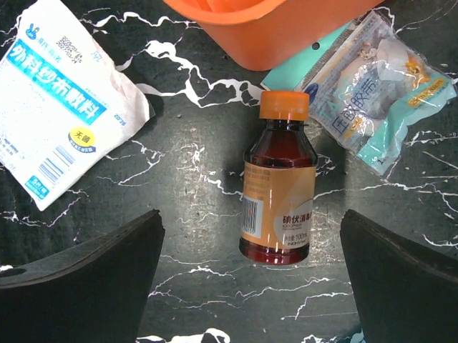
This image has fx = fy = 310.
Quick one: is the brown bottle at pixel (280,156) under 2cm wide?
no
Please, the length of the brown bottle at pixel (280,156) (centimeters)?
10cm
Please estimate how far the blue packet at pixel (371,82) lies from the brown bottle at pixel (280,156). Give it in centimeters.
7cm
